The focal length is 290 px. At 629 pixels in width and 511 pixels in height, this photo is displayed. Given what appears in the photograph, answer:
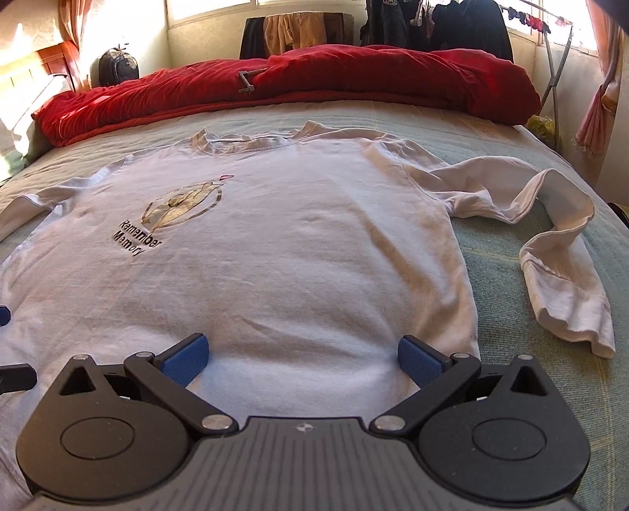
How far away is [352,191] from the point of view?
244mm

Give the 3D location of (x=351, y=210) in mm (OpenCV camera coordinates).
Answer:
(36, -46, 221)

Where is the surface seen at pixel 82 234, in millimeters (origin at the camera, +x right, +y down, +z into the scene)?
(-230, -36, 237)

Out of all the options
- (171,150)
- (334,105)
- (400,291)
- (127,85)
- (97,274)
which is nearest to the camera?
(400,291)

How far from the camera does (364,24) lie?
1.365 meters

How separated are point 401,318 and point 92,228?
295 mm

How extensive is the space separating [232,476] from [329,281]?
135 mm

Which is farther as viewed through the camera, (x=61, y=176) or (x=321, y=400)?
(x=61, y=176)

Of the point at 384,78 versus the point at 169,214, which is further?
the point at 384,78

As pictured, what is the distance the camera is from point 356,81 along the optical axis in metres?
0.580

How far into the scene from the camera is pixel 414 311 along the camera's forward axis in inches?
5.99

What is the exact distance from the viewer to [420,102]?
582 millimetres

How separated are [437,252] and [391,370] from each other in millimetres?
94

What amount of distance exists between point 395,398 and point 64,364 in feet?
0.633

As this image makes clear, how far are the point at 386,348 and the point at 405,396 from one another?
0.026 m

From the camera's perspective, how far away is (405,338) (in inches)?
5.11

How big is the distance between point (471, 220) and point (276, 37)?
1748 mm

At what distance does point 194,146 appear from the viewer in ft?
1.334

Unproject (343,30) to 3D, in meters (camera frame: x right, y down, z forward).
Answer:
(0.229, -1.411, 1.288)

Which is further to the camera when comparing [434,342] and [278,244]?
[278,244]

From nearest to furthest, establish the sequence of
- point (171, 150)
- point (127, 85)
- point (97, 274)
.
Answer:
point (97, 274) < point (171, 150) < point (127, 85)

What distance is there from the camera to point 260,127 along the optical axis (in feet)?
1.503

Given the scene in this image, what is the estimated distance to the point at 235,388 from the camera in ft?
0.414
